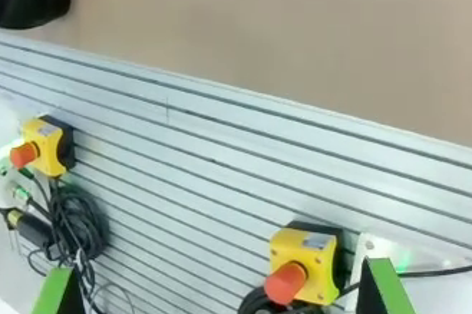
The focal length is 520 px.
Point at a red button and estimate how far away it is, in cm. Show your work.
Position in the image: (284, 284)
Edges: (270, 299), (303, 266)
Span in pixels = √((303 − 270)² + (299 − 266)²) = 47 px
Real span ≈ 5.1 cm
Distance = focal length × real span ÷ span in pixels = 520 × 5.1 ÷ 47 = 56.4 cm
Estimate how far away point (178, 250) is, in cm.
79.6
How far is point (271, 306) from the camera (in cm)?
68.2
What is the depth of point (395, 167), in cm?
52.8
